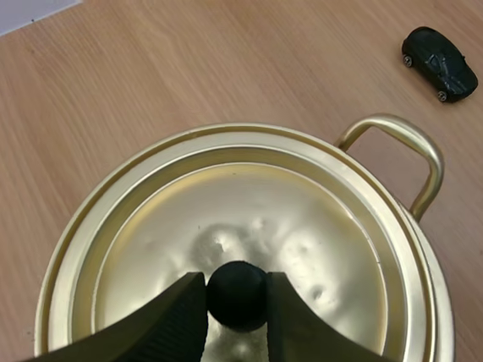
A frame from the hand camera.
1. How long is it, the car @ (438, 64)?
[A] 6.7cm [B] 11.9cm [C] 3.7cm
[A]
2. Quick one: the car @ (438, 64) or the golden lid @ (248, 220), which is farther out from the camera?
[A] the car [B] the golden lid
[A]
